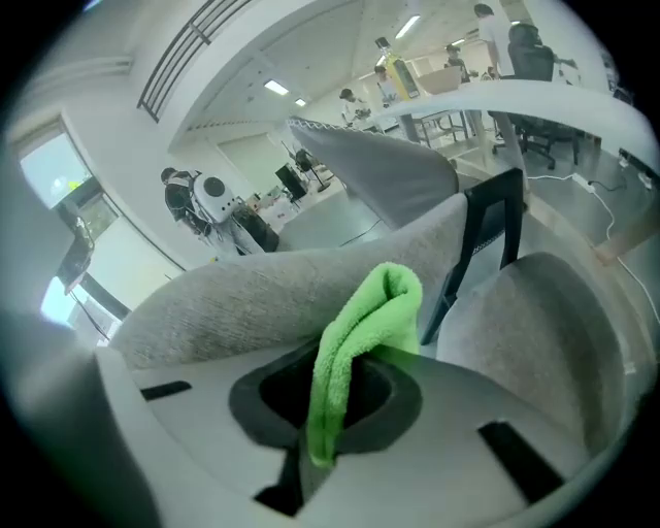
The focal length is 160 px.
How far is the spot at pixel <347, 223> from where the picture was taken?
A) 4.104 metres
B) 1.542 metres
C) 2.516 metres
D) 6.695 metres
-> B)
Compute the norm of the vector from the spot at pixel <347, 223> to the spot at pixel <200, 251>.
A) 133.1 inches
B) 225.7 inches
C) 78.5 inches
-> C)
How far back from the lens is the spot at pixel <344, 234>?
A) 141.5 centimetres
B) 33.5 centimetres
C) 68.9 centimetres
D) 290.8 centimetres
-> A)
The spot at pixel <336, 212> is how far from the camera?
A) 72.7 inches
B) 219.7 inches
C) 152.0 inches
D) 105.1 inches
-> A)
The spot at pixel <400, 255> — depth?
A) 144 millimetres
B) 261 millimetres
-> A)
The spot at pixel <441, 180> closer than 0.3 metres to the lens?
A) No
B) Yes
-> B)
